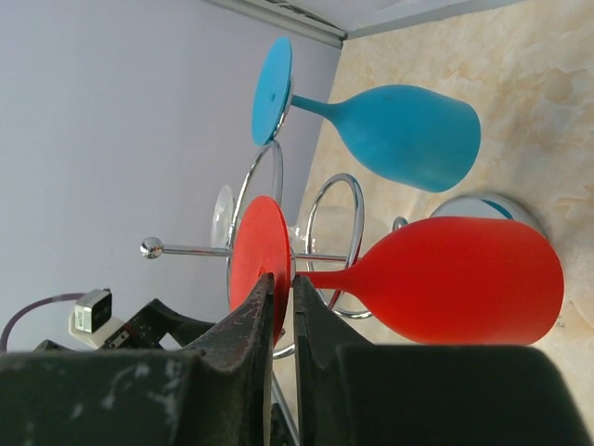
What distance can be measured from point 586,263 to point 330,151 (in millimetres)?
468

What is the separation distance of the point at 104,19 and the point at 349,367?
752 millimetres

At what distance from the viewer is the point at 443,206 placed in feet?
1.293

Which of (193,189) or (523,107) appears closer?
(523,107)

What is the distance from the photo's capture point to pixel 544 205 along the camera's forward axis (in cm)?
30.5

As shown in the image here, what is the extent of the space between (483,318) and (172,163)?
0.668m

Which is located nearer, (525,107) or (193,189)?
(525,107)

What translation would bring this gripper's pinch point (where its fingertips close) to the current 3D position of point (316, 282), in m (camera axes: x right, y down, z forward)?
(0.012, 0.003, 0.001)

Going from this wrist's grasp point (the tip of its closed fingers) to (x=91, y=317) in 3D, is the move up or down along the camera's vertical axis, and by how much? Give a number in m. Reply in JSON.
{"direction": "down", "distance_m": 0.092}

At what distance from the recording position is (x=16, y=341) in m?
0.744

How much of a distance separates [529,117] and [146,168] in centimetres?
63.7

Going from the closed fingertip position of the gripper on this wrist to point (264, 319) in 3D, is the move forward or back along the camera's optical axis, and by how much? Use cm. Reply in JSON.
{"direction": "back", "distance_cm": 5.3}

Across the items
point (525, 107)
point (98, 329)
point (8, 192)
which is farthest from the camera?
point (8, 192)

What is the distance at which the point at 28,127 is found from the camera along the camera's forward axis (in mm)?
624

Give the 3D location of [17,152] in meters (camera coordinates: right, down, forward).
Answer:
(-0.490, -0.128, 0.630)

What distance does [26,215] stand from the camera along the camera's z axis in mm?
669

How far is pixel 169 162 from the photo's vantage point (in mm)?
722

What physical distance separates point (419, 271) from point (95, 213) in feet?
2.324

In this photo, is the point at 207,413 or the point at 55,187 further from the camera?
the point at 55,187

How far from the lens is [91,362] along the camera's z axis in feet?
0.107

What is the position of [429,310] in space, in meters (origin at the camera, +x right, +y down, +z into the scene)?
(0.060, 0.038, 0.164)

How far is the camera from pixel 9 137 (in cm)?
62.0

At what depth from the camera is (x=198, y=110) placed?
705 mm

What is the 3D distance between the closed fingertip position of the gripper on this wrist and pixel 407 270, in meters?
0.055

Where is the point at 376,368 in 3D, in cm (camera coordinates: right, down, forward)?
(0.7, 1.3, 3.4)

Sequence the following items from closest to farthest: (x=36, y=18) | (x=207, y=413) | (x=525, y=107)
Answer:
(x=207, y=413)
(x=525, y=107)
(x=36, y=18)

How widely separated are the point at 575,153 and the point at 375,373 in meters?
0.340
